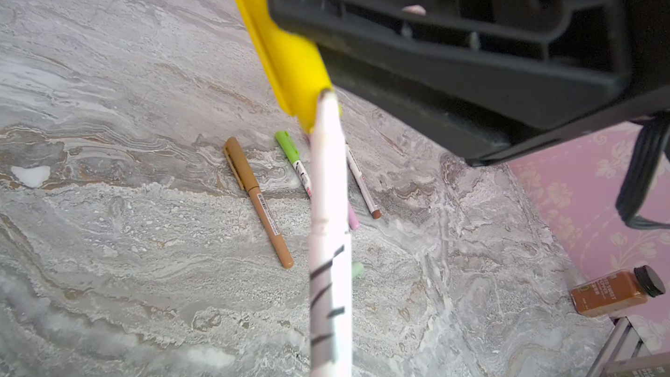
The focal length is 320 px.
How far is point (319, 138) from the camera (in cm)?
7.5
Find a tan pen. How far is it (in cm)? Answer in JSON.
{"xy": [235, 154], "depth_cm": 31.3}
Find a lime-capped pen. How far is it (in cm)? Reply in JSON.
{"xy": [285, 138], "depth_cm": 35.7}
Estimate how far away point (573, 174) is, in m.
0.623
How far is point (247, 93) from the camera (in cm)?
37.6
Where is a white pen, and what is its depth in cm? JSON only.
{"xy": [328, 238], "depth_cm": 7.3}
